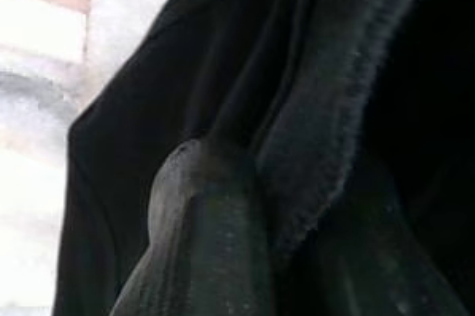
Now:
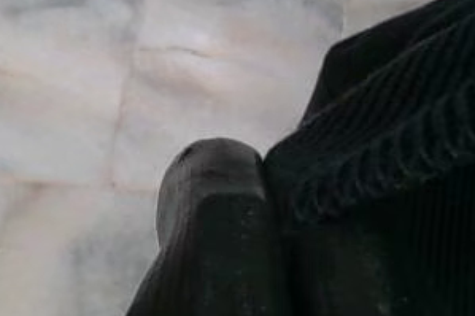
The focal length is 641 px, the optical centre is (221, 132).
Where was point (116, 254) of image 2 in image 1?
out of view
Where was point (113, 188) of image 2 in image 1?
out of view
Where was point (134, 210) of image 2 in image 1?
out of view
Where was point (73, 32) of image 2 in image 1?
out of view
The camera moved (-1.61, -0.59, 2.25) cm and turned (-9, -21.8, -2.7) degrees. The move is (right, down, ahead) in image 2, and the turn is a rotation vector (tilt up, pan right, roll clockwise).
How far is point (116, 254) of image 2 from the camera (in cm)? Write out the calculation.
Match in image 1: out of view, so can't triangulate
Estimated depth ≈ 69.9 cm
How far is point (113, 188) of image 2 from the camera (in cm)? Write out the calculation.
Match in image 1: out of view, so can't triangulate
Estimated depth ≈ 73.2 cm
